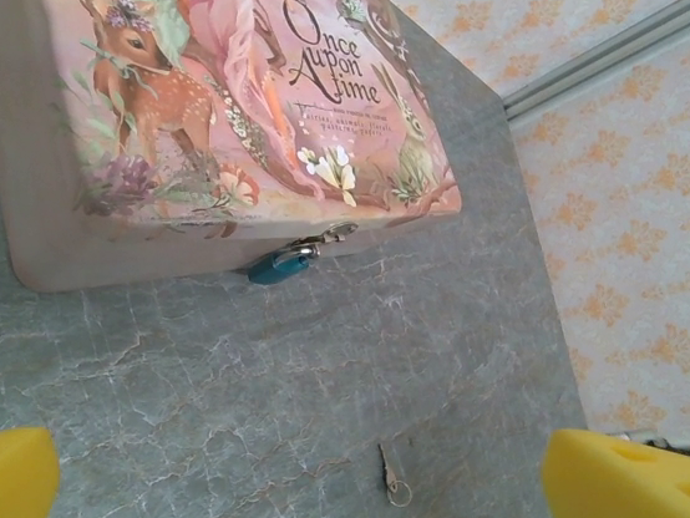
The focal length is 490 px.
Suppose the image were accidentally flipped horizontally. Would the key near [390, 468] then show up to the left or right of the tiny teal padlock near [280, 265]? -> left
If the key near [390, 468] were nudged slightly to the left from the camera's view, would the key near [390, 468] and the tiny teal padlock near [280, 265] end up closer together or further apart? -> closer together
